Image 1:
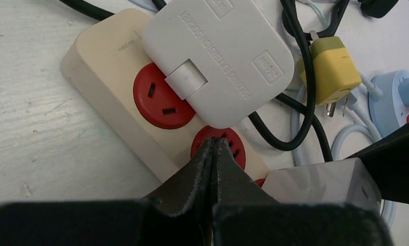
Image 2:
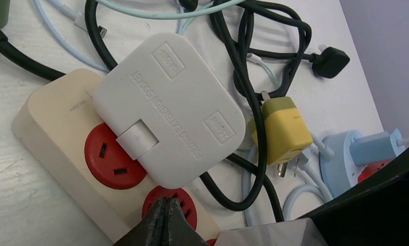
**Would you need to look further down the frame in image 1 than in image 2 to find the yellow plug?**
No

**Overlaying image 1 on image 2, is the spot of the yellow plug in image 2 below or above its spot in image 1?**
Below

